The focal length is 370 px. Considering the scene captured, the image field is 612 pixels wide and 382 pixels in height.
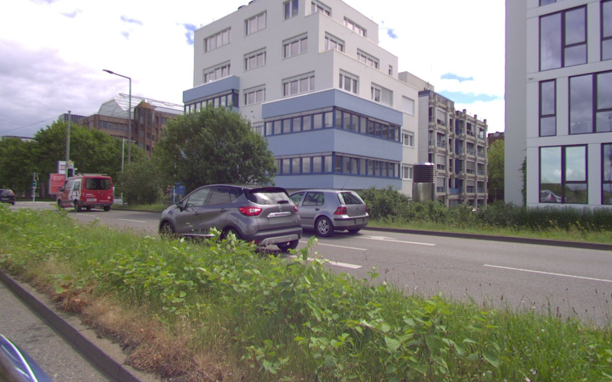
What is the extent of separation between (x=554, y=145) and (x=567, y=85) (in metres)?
3.03

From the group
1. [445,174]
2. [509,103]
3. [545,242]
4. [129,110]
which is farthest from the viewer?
[445,174]

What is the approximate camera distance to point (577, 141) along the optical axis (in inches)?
725

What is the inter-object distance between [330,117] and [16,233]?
83.7ft

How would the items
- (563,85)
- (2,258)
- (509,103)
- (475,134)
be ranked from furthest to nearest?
(475,134) → (509,103) → (563,85) → (2,258)

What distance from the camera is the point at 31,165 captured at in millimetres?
66201

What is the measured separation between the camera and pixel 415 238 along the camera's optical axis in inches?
417

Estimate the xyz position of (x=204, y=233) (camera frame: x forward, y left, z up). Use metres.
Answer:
(8.28, 2.22, -0.90)

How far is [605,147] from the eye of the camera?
17.8m

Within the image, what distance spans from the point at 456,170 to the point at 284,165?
134 feet

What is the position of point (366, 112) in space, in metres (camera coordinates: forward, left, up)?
(33.32, -5.54, 6.91)

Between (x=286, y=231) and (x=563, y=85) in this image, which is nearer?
(x=286, y=231)

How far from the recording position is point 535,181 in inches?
774

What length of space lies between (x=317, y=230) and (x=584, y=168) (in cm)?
1792

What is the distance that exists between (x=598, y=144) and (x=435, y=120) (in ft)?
132

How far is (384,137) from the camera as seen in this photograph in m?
39.5

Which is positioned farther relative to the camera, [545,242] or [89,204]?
[89,204]

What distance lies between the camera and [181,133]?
68.1 feet

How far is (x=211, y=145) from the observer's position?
1982 centimetres

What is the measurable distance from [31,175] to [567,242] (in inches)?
3029

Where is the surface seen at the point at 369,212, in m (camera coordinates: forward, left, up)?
(10.46, -1.79, -0.58)

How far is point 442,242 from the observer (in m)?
9.63

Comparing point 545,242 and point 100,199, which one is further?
point 100,199
